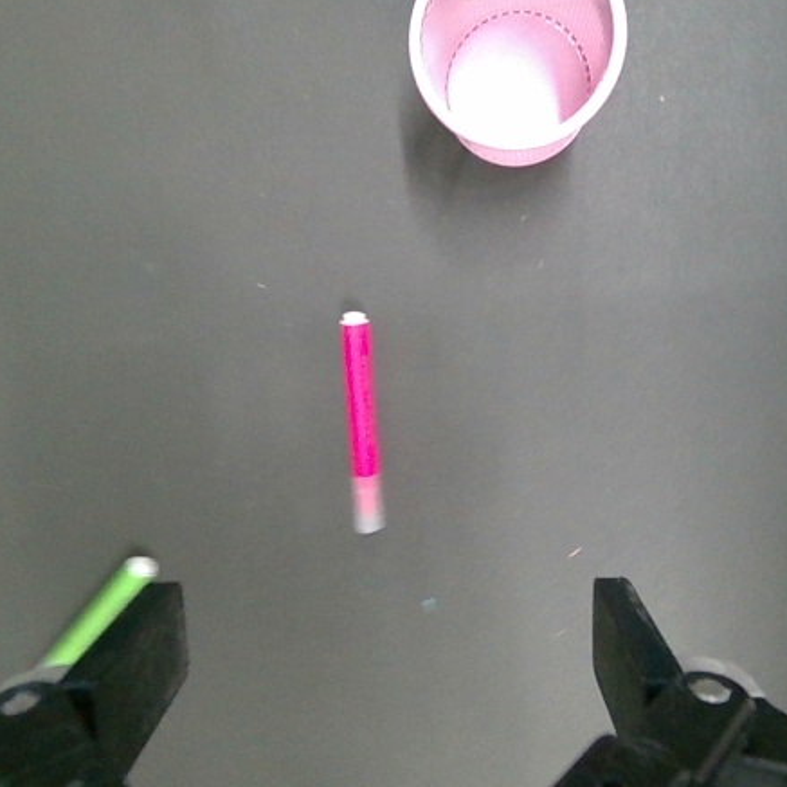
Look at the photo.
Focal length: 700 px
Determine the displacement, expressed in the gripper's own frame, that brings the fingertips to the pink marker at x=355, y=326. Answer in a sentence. Using the gripper's own axes, the move from the fingertips to the pink marker at x=355, y=326 is 1.4 inches to the left, 2.4 inches up and 9.6 inches forward.
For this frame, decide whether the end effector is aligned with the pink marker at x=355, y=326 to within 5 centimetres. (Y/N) N
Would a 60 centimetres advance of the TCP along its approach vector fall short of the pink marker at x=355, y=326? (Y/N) N
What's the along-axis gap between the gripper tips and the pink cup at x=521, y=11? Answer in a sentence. The gripper's remaining advance to be level with the pink cup at x=521, y=11 is 8.9 inches.
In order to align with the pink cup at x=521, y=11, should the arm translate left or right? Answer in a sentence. To line up with the pink cup at x=521, y=11, the gripper must shift right.
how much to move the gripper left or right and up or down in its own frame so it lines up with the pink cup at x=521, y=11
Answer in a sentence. Aligning the claw with the pink cup at x=521, y=11 in the gripper's own frame takes 2.2 inches to the right and 9.1 inches up.
